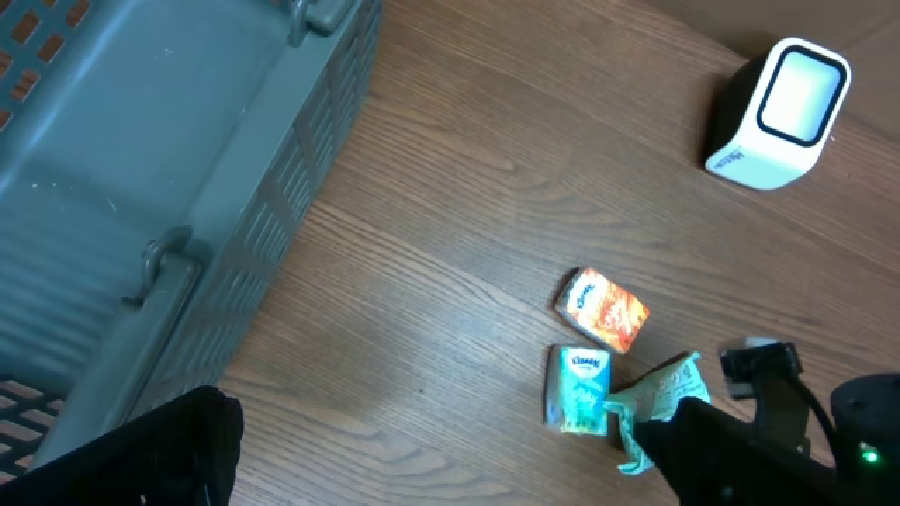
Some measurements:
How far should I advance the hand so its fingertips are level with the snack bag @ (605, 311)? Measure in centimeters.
Approx. 28.5 cm.
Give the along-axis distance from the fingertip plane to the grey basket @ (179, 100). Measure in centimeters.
About 34.1 cm, forward only.
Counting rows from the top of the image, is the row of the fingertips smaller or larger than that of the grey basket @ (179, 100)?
The row number is larger for the fingertips.
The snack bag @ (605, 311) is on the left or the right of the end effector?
That's right.
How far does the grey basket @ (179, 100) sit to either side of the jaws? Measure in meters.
About 0.237 m left, I think.
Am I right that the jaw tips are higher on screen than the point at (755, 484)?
Yes.
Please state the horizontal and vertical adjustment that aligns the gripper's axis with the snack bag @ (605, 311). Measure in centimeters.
It's 14.1 cm right and 16.0 cm down.
